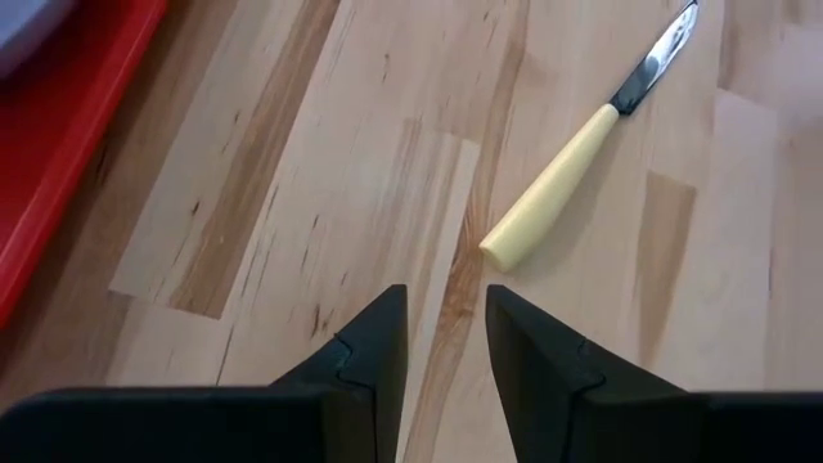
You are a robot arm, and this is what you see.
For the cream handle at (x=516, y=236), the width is 0.7 in.
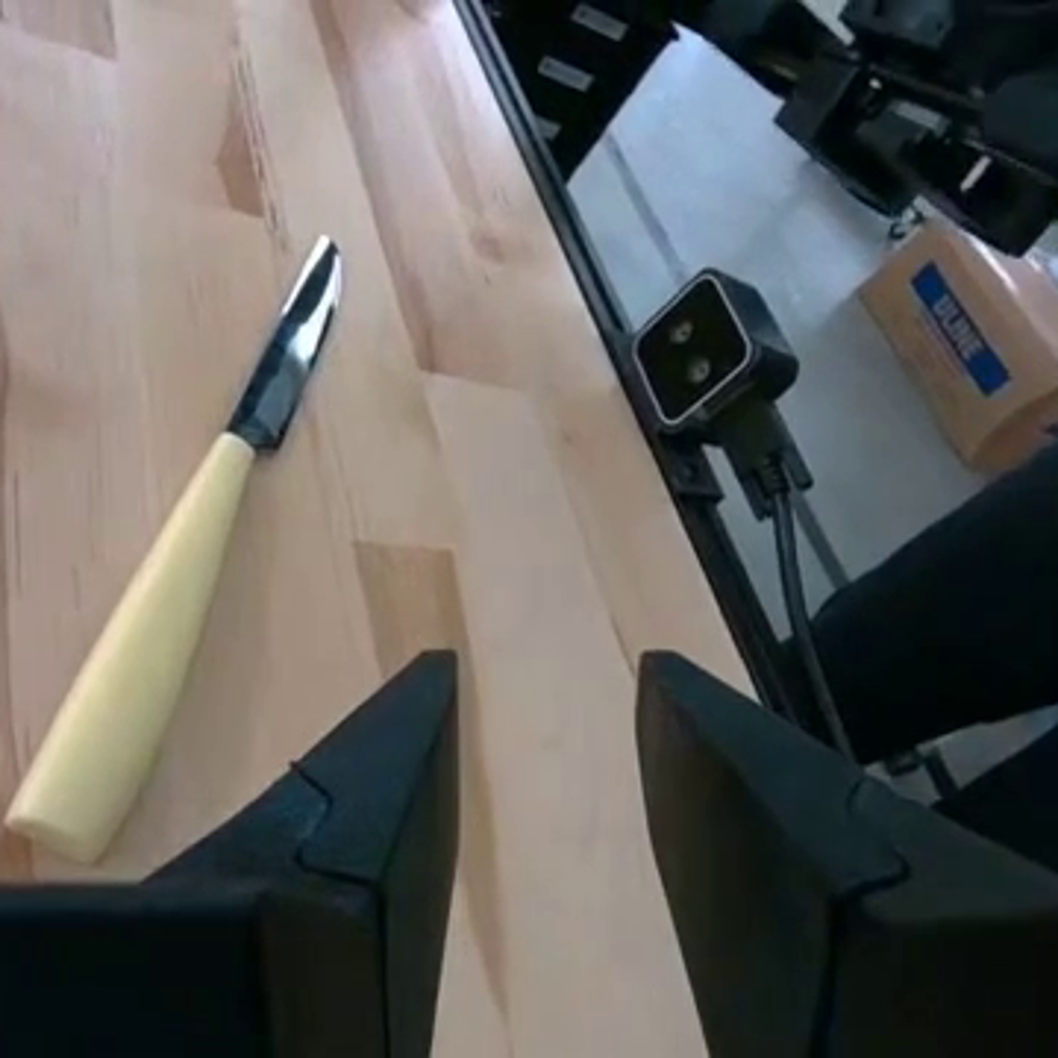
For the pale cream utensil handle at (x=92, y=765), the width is 0.7 in.
